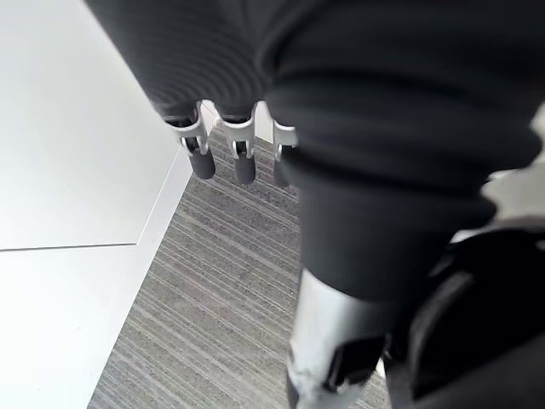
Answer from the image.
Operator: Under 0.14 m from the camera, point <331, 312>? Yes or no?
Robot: Yes.
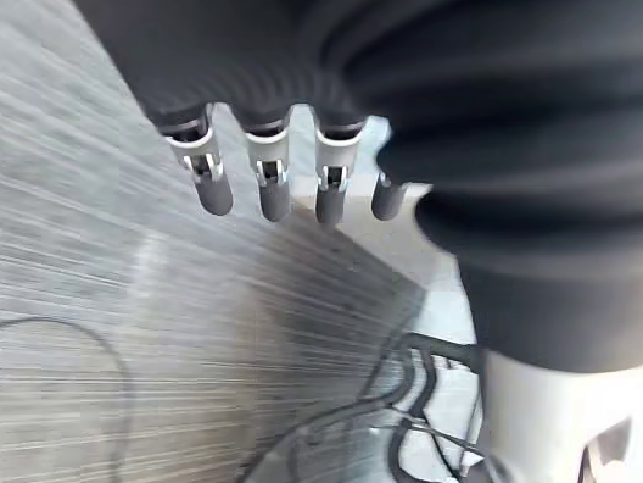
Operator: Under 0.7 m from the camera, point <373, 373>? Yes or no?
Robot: No.
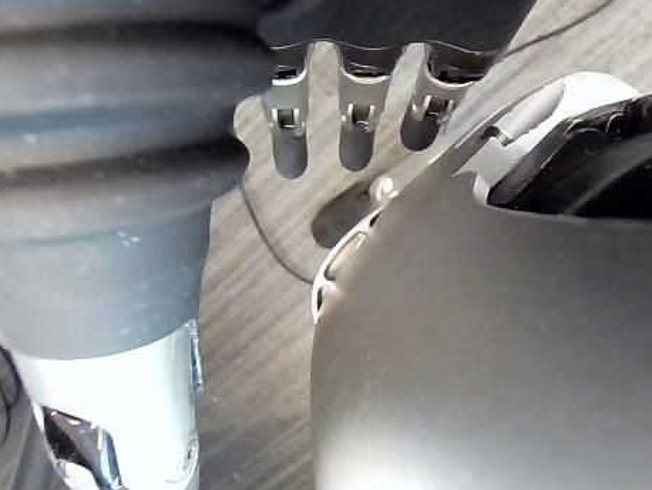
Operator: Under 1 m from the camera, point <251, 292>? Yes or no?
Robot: Yes.
